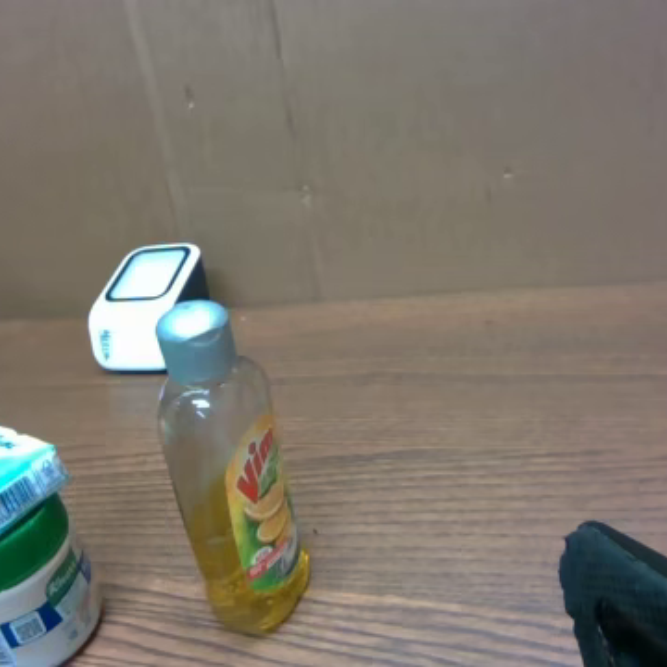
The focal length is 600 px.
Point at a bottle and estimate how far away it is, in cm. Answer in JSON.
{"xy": [219, 441], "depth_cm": 25.5}
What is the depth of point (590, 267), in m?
0.563
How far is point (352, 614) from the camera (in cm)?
29.5
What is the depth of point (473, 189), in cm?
56.1
